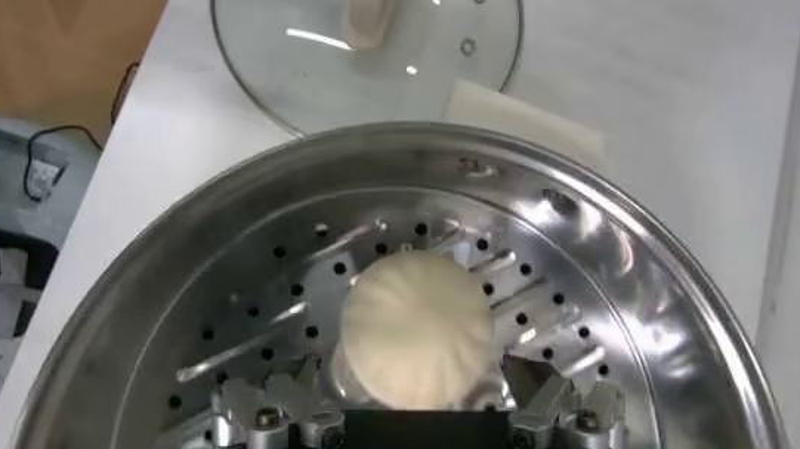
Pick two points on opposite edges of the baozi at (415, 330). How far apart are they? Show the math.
Physical size ≈ 6.9 cm
Edge pixels: (342, 330), (491, 330)
Apparent size = 491 - 342 = 149 px
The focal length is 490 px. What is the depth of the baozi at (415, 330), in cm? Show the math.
Distance = focal length * physical size / apparent size = 490 * 6.9 / 149 = 22.7 cm
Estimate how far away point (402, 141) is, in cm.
20.3
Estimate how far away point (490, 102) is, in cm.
23.3
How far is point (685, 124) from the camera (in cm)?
46.6
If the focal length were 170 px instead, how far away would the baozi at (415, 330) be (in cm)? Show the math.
Distance = focal length * physical size / apparent size = 170 * 6.9 / 149 = 7.9 cm
